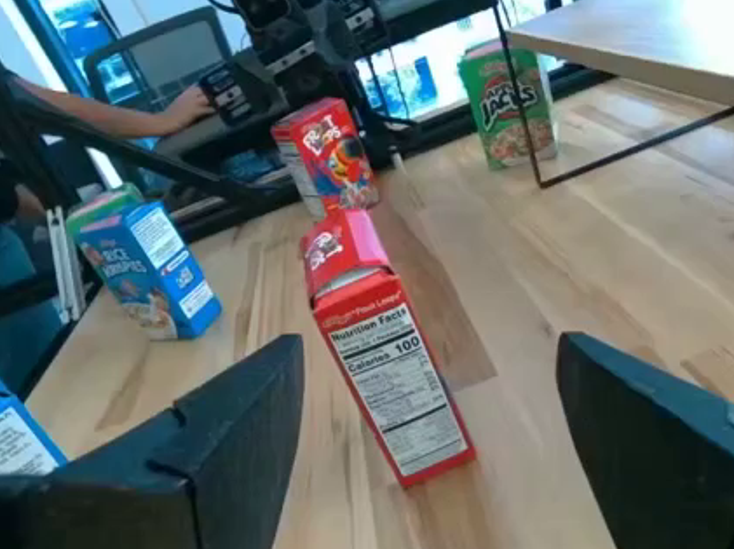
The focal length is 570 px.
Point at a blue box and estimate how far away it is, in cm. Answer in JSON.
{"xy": [131, 243], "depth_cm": 46.8}
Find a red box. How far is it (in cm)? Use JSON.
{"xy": [316, 138], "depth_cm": 58.2}
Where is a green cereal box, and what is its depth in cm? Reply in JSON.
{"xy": [483, 68], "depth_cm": 54.8}
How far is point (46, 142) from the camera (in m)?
0.700
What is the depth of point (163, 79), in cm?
165.9
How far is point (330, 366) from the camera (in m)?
0.405
